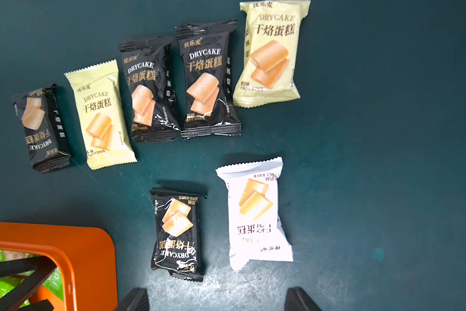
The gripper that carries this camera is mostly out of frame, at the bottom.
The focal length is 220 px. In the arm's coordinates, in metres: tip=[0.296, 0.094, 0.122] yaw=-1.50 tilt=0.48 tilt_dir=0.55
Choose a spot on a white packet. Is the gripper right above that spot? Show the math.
White packet: pixel (257, 214)
Going straight down, the gripper lands at: (234, 237)
Error right in the picture ≈ 0.020 m
Error up in the picture ≈ 0.021 m
Picture right, in the arm's axes = (cos(yaw), sin(yaw)) = (cos(-1.50), sin(-1.50)) = (0.071, -0.997)
Picture up, in the arm's axes = (-sin(yaw), cos(yaw)) = (0.997, 0.071)
Move = error right × picture right + error up × picture up = 0.020 × (0.071, -0.997) + 0.021 × (0.997, 0.071) = (0.022, -0.018) m
Goal = tip + move = (0.296, 0.094) + (0.022, -0.018) = (0.318, 0.076) m
Distance to move = √(0.022² + (-0.018)²) = 0.028 m
Lined up (within 0.02 m)? 0.028 ≥ 0.02, so no
